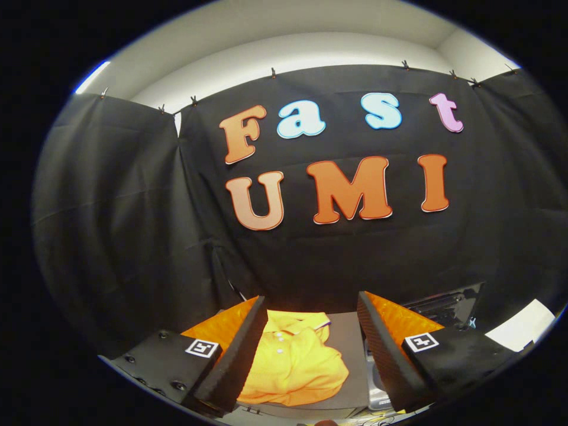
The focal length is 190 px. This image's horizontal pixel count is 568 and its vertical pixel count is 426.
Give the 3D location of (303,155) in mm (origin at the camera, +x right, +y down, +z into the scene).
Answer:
(84, -307, 855)

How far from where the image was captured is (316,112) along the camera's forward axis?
81.2 cm

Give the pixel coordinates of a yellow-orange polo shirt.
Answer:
(293, 360)

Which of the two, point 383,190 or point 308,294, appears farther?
point 308,294

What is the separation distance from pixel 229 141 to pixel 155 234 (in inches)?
25.39

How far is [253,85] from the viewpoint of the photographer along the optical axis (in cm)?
85.7

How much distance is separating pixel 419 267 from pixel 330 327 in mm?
759

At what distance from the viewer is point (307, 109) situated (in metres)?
0.819

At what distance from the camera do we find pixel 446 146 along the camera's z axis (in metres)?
0.679

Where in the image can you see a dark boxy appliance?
(448, 305)

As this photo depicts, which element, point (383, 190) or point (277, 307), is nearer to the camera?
point (383, 190)

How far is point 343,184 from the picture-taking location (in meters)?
0.834

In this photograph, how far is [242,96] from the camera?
876mm

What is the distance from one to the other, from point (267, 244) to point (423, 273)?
906mm

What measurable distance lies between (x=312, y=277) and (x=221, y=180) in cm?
77.0

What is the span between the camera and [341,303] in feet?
3.174

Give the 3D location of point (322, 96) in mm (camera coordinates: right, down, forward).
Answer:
(169, -697, 792)

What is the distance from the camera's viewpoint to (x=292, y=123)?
84.4 cm

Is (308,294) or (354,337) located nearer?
(354,337)
